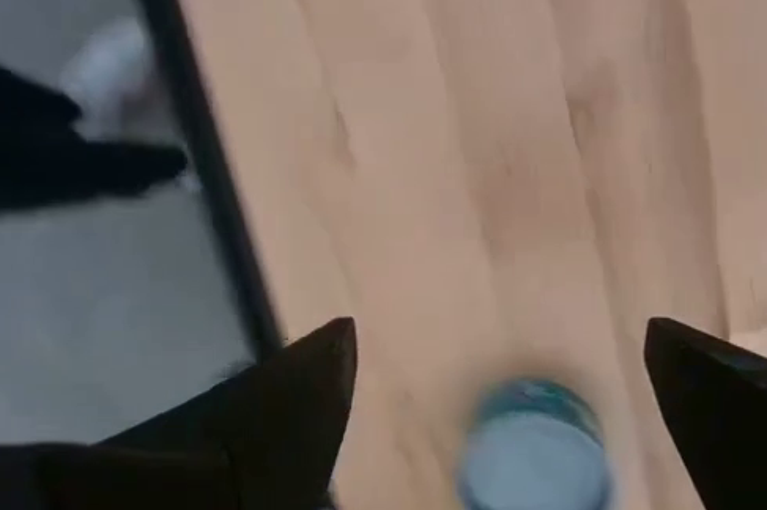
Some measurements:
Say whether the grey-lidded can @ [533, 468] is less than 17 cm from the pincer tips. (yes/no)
yes
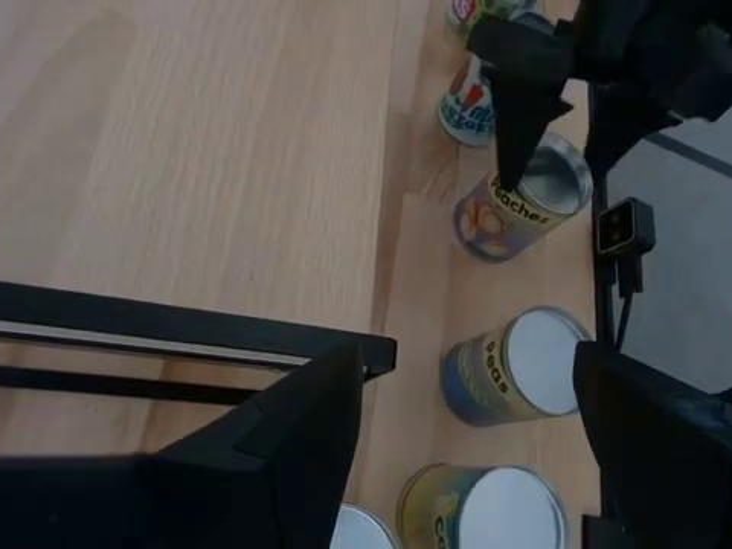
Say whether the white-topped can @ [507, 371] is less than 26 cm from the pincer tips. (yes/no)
yes
